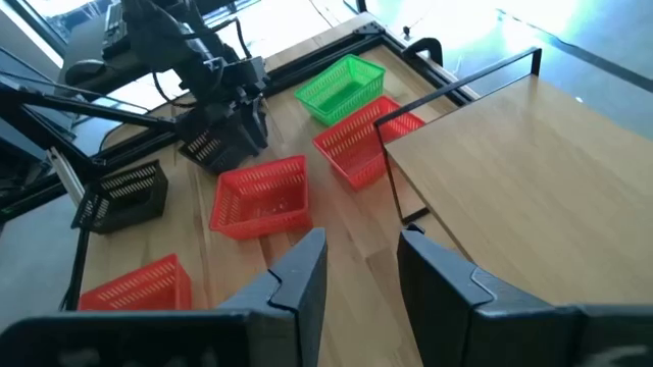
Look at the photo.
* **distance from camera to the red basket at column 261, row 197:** 59 cm
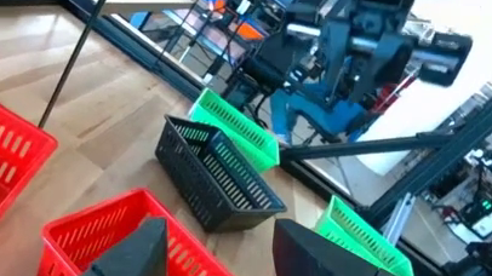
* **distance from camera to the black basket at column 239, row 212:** 42 cm
